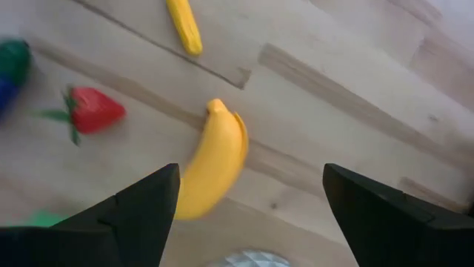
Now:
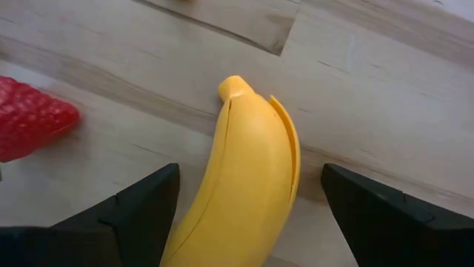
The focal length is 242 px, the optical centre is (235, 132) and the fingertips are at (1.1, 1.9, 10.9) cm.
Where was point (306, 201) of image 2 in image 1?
[251, 170]
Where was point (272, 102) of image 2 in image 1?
[236, 116]
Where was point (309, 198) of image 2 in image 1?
[252, 168]
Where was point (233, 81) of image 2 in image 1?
[216, 102]
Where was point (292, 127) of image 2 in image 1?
[246, 130]
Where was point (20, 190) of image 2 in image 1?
[87, 154]
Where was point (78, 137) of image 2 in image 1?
[123, 125]
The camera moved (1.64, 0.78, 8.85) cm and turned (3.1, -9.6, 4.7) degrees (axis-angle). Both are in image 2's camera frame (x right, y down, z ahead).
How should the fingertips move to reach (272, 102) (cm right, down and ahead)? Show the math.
In image 1: (236, 116)
Lens distortion: small
Corrected for the turn = (236, 116) rotated by (-3.1, 9.6, -4.7) degrees = (276, 127)
Parallax in y = 127 - 102 = 25 px
Pixels from centre = 127 - 132 = -5 px
Depth = (focal length * move down - pixels from centre * move ahead) / parallax = (242 * 0.78 - (-5) * 8.85) / 25 = (188.76 - (-44.25)) / 25 = 233.01 / 25 = 9.3 cm
Right of the camera = (x - centre x) * depth / focal length = (272 - 235) * 9.3 / 242 = 1.4 cm
Down from the camera = (y - centre y) * depth / focal length = (102 - 132) * 9.3 / 242 = -1.2 cm
Offset = (right, down, depth) - fingertips = (1.4, -1.2, 9.3) - (1.1, 1.9, 10.9) = (0.3, -3.1, -1.6) cm
Between the fingers? no
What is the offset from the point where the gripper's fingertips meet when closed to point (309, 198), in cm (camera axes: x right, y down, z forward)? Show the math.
In image 1: (252, 168)
Lens distortion: small
Corrected for the turn = (252, 168) rotated by (-3.1, 9.6, -4.7) degrees = (298, 179)
Parallax in y = 179 - 198 = -19 px
Pixels from centre = 179 - 132 = 47 px
Depth = (focal length * move down - pixels from centre * move ahead) / parallax = (242 * 0.78 - 47 * 8.85) / (-19) = (188.76 - 415.95) / (-19) = -227.19 / (-19) = 12.0 cm
Right of the camera = (x - centre x) * depth / focal length = (309 - 235) * 12.0 / 242 = 3.7 cm
Down from the camera = (y - centre y) * depth / focal length = (198 - 132) * 12.0 / 242 = 3.3 cm
Offset = (right, down, depth) - fingertips = (3.7, 3.3, 12.0) - (1.1, 1.9, 10.9) = (2.6, 1.4, 1.1) cm
Between the fingers? maybe
